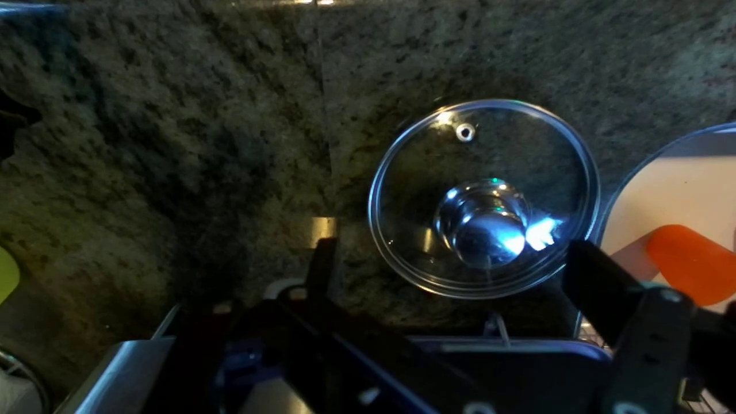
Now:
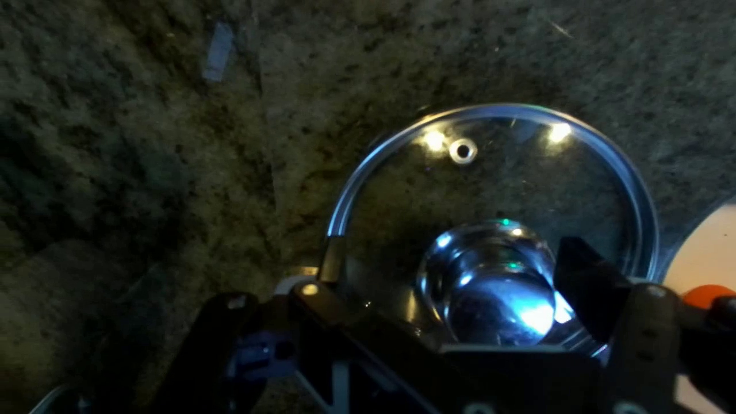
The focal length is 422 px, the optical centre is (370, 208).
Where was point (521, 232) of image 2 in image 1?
[505, 187]
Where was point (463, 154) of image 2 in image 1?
[465, 134]
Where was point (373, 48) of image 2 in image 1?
[402, 60]
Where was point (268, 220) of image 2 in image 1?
[326, 182]
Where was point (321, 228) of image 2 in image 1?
[364, 187]
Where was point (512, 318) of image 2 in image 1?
[497, 244]
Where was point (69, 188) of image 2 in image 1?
[182, 163]
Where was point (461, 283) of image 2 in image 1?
[463, 221]
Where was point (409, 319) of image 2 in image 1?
[426, 250]
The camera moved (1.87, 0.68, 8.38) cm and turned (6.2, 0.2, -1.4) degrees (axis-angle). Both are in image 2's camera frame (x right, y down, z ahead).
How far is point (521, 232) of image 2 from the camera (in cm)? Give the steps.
In image 1: (505, 187)
Lens distortion: small
With the camera's turn undone = (505, 187) rotated by (-6.2, -0.2, 1.4) degrees = (503, 236)
Parallax in x = 503 - 521 = -18 px
Pixels from centre = 503 - 370 = 133 px
Depth = (focal length · move right - pixels from centre · move ahead) / parallax = (422 · 1.87 - 133 · 8.38) / (-18) = (789.14 - 1114.54) / (-18) = -325.4 / (-18) = 18.1 cm
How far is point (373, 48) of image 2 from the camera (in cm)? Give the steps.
In image 1: (402, 60)
Lens distortion: small
With the camera's turn undone = (402, 60) rotated by (-6.2, -0.2, 1.4) degrees = (402, 110)
Parallax in y = 110 - 48 = 62 px
Pixels from centre = 110 - 208 = -98 px
Depth = (focal length · move down - pixels from centre · move ahead) / parallax = (422 · 0.68 - (-98) · 8.38) / 62 = (286.96 - (-821.24)) / 62 = 1108.2 / 62 = 17.9 cm
